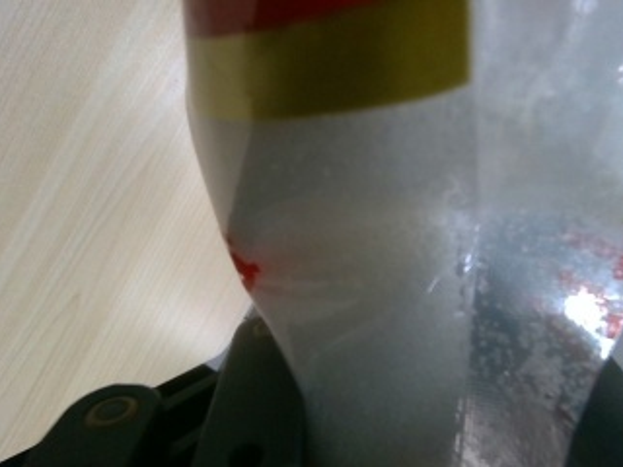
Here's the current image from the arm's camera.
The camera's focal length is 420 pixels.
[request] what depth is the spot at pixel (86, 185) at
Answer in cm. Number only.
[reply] 24.7
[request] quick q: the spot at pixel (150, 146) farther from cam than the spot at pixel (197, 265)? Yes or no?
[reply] No.
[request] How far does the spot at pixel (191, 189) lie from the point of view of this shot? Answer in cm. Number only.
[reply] 34.5
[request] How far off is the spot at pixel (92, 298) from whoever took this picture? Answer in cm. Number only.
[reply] 31.2
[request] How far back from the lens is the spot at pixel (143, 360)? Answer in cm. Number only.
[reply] 44.5
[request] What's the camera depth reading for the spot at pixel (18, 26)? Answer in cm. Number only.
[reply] 17.1
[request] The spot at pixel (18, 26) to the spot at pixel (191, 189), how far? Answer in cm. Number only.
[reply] 18.0
